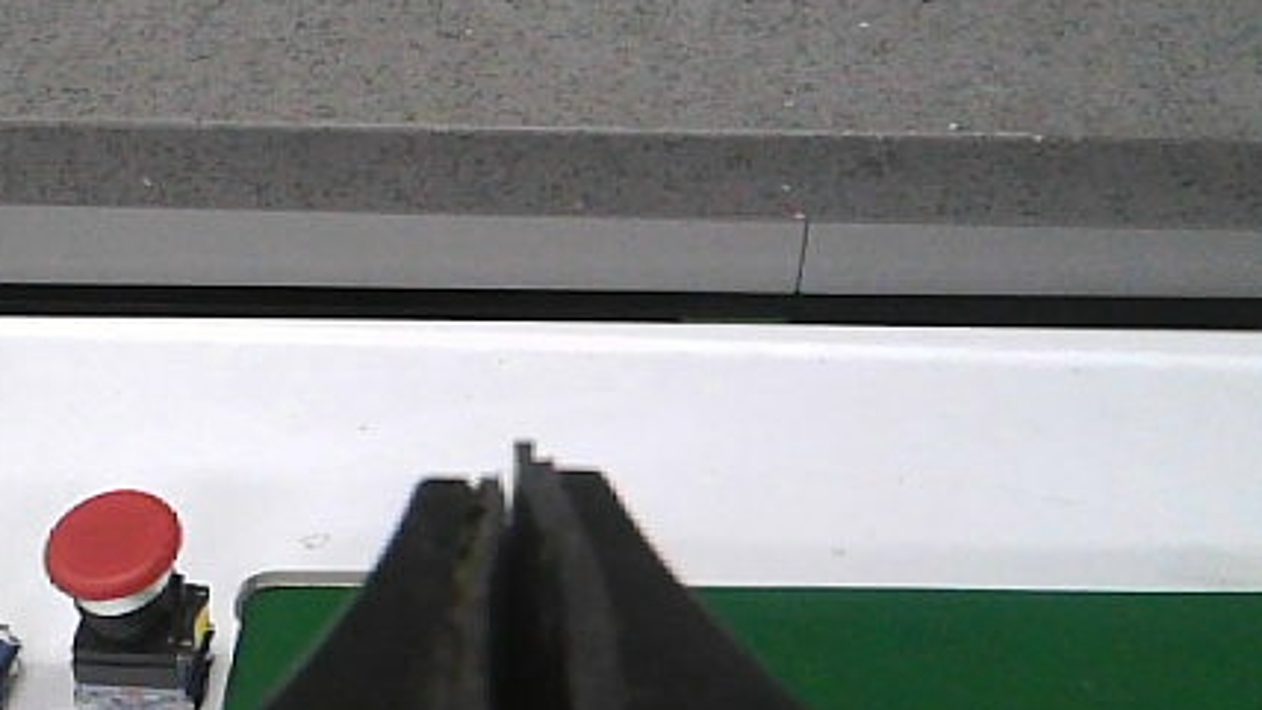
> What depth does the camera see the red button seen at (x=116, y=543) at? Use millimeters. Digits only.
419
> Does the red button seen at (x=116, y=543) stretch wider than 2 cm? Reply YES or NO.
YES
